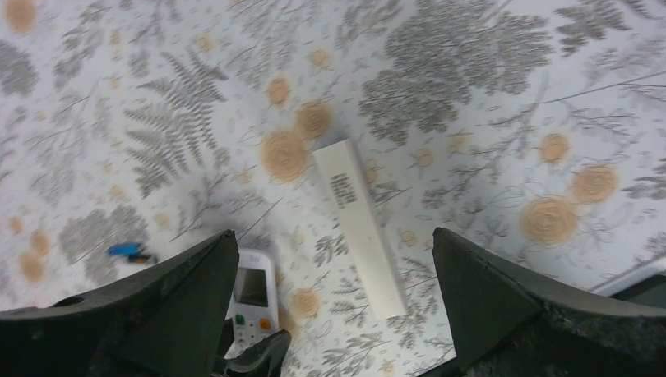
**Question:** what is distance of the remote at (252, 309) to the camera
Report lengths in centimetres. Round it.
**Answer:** 33 centimetres

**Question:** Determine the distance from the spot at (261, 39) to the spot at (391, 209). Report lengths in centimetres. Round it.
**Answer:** 18 centimetres

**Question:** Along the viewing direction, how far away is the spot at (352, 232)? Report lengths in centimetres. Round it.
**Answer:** 29 centimetres

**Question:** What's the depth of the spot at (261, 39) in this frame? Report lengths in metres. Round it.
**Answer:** 0.30 metres

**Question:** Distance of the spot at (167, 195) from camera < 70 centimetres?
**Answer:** yes

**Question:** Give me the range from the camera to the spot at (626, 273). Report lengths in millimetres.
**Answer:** 262 millimetres

